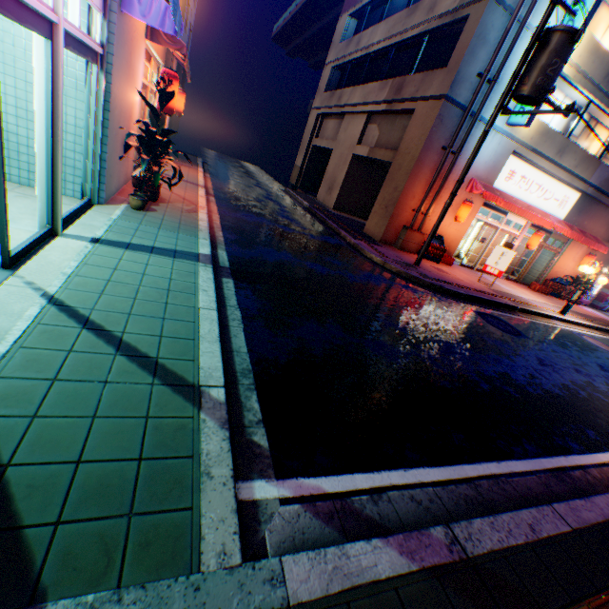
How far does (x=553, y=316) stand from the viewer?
12305 mm

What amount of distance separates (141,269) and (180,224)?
8.63 ft

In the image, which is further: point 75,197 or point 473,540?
point 75,197

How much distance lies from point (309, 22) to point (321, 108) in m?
56.6

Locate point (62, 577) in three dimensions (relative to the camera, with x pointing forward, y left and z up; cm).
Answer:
(142, 113, -127)

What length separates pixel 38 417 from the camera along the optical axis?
201cm

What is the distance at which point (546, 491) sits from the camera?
3342mm

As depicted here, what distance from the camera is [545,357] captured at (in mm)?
7723

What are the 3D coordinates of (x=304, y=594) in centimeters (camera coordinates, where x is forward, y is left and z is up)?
(167, 0, -159)

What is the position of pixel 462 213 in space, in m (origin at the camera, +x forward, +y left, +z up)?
(13.23, -6.88, 3.95)

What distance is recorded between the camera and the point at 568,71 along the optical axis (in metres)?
12.1

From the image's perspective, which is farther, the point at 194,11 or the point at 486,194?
the point at 194,11

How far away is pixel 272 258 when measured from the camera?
23.8ft

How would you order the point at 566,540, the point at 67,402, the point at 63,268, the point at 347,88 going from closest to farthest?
the point at 67,402
the point at 566,540
the point at 63,268
the point at 347,88

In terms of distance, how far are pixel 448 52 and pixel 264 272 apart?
43.3ft

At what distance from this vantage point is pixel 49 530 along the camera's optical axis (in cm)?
154

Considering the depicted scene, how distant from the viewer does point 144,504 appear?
5.84 feet

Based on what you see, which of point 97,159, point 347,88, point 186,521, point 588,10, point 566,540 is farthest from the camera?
point 347,88

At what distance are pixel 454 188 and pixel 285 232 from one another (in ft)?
19.8

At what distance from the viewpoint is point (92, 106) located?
500 centimetres

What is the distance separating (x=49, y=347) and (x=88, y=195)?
14.1ft

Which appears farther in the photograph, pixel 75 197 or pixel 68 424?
pixel 75 197

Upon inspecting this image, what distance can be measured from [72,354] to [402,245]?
12955 millimetres
